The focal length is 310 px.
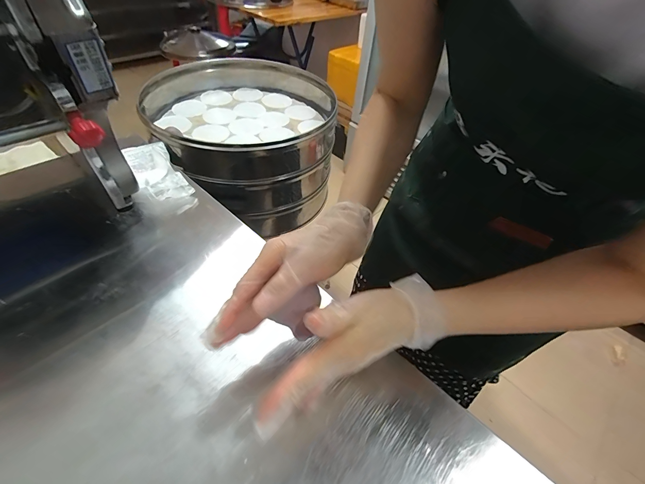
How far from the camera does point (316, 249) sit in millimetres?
271

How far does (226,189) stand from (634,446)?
154.1 centimetres

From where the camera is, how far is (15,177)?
0.535 m

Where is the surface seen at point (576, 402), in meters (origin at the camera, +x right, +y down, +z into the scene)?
(0.969, 0.614, 1.174)

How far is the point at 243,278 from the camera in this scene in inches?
10.74

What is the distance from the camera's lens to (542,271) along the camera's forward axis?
298mm

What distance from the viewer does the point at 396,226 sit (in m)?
0.546

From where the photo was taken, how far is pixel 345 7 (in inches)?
73.64

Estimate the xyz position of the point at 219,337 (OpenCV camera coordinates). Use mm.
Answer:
(-91, 85, 273)

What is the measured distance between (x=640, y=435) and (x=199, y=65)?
74.74 inches

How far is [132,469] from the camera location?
27.3 cm

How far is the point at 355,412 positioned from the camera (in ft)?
1.031

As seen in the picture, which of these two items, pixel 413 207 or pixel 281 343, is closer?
pixel 281 343

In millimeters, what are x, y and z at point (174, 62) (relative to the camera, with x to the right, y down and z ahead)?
(-970, -1184, 2025)

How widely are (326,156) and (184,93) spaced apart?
0.512 m

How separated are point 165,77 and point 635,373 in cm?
195.8

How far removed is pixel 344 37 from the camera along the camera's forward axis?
200.1 cm

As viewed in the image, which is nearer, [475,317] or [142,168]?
[475,317]

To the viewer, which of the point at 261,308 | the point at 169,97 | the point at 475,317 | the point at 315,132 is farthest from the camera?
the point at 169,97

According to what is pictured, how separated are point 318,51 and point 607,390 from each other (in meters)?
2.275

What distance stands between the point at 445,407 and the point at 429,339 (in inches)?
3.93

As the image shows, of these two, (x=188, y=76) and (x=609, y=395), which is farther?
(x=609, y=395)

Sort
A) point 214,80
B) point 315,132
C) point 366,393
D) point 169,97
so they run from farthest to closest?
point 214,80 > point 169,97 > point 315,132 > point 366,393
